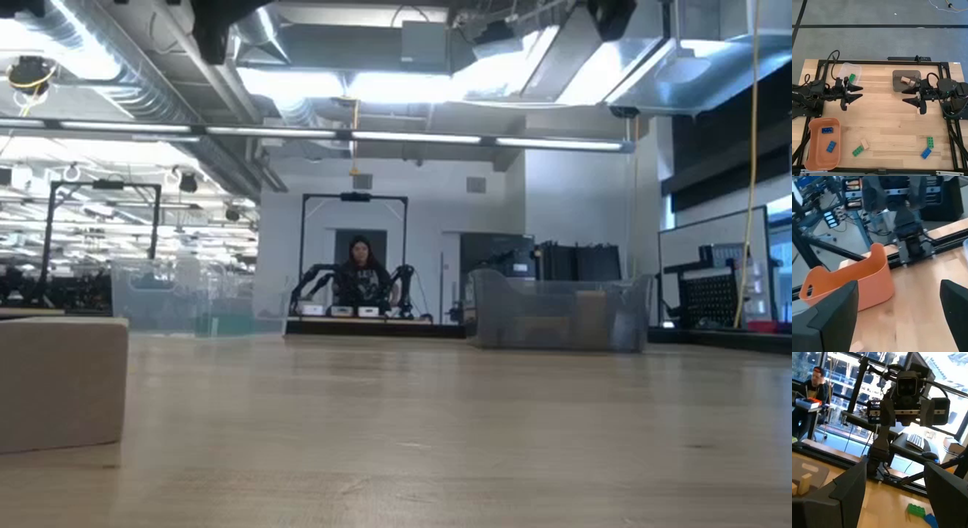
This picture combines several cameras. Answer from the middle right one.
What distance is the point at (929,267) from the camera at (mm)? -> Roughly 631 mm.
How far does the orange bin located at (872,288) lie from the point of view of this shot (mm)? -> Roughly 530 mm.
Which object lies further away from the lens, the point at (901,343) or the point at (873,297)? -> The point at (873,297).
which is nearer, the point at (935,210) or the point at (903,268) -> The point at (903,268).
